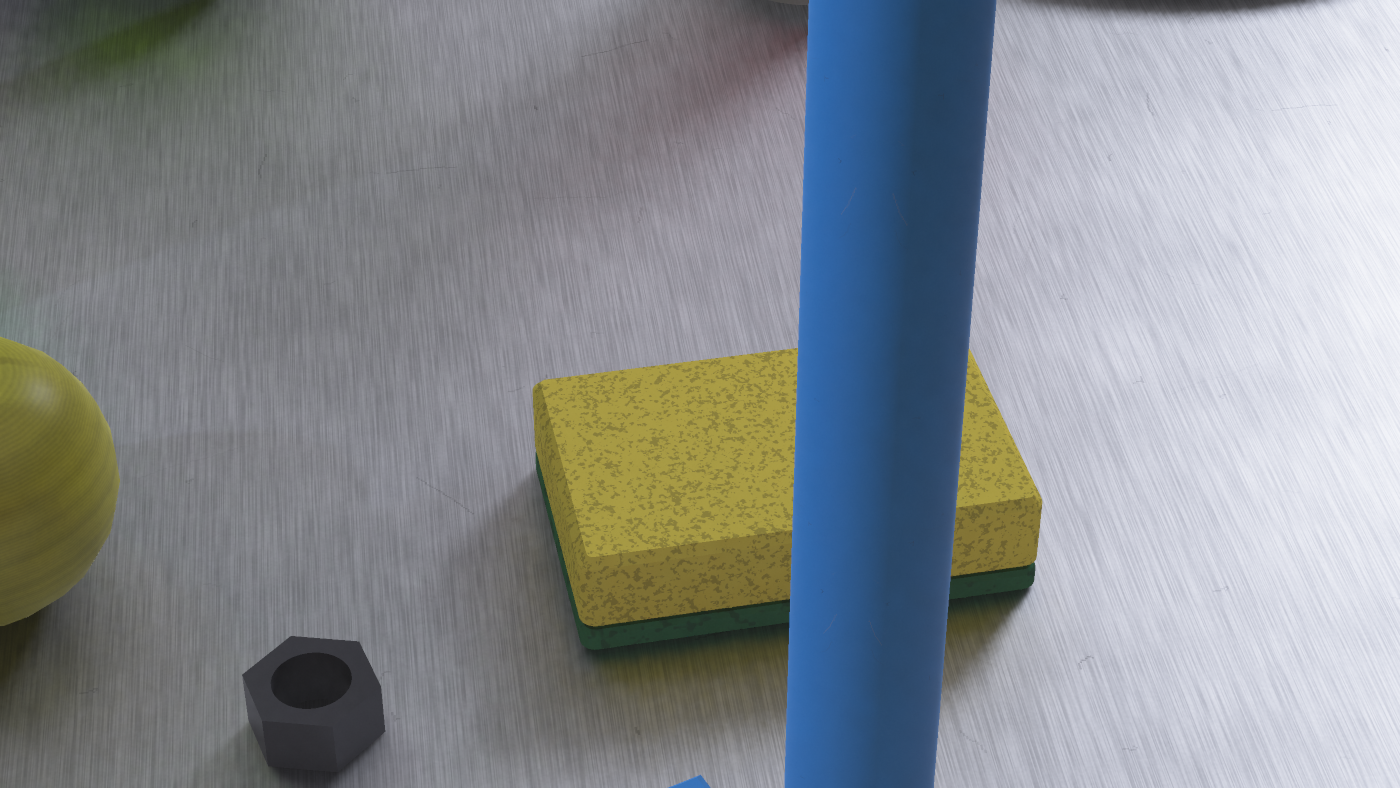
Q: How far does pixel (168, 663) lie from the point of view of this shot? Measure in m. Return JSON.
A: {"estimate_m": 0.588}
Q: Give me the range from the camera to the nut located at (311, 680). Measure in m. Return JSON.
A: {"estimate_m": 0.576}
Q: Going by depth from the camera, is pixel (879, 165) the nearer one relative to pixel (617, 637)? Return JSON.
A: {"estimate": true}
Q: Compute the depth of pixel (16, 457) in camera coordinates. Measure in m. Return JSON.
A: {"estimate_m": 0.563}
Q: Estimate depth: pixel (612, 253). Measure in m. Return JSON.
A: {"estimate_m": 0.711}
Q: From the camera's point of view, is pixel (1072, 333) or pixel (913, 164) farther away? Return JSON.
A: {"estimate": "pixel (1072, 333)"}
